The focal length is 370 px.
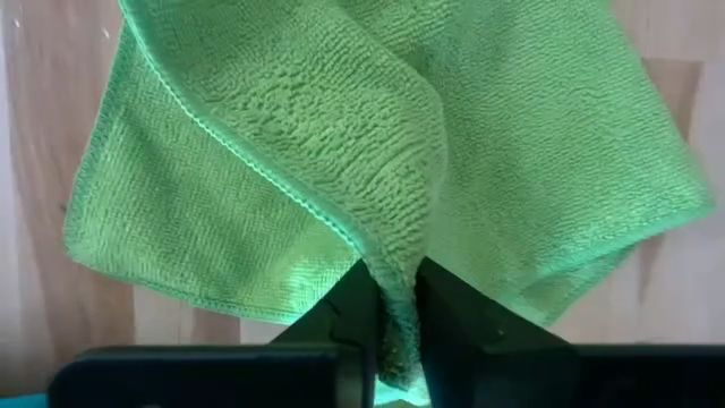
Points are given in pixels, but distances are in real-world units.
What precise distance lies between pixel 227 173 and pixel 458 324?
0.362 feet

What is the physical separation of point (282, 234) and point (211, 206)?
0.03 metres

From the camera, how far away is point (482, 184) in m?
0.15

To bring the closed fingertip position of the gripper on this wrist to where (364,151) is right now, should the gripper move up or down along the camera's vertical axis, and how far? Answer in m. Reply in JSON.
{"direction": "up", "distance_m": 0.034}

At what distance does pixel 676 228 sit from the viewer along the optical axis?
6.92 inches

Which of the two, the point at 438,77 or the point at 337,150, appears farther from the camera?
the point at 438,77

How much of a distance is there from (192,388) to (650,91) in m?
0.20

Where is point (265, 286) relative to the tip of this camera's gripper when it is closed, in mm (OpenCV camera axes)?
(-51, 13, 40)

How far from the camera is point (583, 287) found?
6.32 inches

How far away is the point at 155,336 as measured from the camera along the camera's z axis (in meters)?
0.15

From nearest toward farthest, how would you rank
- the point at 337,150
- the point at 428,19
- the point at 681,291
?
the point at 337,150 → the point at 428,19 → the point at 681,291

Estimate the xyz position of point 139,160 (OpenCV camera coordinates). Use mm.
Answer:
(-87, -18, 140)

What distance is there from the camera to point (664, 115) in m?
0.15

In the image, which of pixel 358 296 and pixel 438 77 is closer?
pixel 358 296

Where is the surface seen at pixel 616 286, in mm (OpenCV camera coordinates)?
(121, 38, 174)

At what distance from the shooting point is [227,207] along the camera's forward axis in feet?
0.48

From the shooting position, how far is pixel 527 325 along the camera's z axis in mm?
64

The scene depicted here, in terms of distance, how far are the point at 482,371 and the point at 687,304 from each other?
0.19 m

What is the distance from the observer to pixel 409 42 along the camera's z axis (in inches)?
5.46

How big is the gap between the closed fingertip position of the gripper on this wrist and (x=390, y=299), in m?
0.03

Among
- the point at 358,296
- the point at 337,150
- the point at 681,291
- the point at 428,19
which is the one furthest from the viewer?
the point at 681,291

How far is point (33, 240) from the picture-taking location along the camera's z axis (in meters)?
0.14

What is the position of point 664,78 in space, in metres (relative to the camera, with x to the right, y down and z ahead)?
(0.139, -0.060, 0.169)

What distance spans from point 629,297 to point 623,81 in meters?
0.10

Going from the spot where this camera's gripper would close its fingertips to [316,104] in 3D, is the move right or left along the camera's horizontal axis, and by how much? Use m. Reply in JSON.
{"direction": "left", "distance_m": 0.025}

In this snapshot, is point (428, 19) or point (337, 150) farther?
point (428, 19)

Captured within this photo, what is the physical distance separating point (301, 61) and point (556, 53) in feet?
0.35
